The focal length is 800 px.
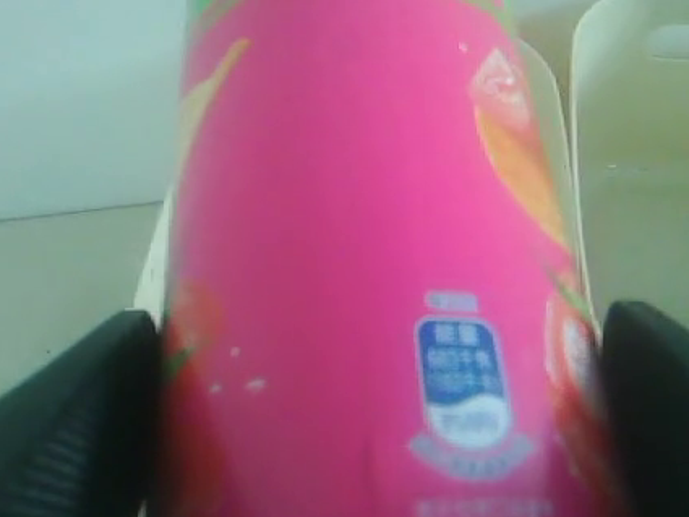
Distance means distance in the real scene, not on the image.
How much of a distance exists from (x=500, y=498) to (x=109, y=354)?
0.055 m

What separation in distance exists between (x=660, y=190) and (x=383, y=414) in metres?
0.479

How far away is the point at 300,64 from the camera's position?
0.353ft

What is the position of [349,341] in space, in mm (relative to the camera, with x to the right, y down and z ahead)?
(1, 9, 90)

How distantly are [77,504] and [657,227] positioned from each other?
46.9 cm

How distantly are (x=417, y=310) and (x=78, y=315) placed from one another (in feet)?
1.425

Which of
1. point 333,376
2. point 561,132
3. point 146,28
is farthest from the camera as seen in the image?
point 146,28

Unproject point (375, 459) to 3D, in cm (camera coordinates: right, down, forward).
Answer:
(0.3, 2.0, 8.3)

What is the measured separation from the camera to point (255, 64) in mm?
111

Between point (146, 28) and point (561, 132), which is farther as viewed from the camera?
point (146, 28)

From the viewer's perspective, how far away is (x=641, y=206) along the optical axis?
1.673 ft

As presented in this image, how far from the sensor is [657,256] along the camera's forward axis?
48.9 cm

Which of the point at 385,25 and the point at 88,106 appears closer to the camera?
the point at 385,25

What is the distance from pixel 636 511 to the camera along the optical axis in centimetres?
10.3

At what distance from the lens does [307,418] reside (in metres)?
0.088

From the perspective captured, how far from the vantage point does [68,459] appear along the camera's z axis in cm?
9.1

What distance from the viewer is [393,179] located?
0.099m

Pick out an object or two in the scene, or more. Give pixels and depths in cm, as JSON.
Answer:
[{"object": "pink chip tube", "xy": [354, 187], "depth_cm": 9.8}]
